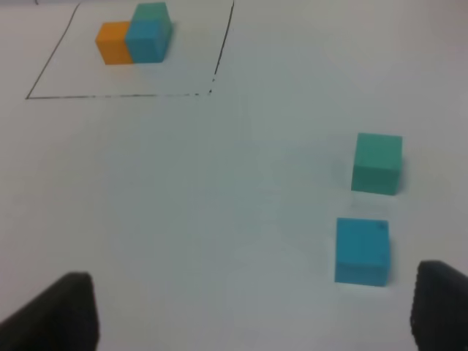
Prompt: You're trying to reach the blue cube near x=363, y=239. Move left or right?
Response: right

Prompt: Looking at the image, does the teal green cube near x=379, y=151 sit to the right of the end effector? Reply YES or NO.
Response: YES

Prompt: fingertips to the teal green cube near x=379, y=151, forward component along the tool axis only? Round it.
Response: 0.27 metres

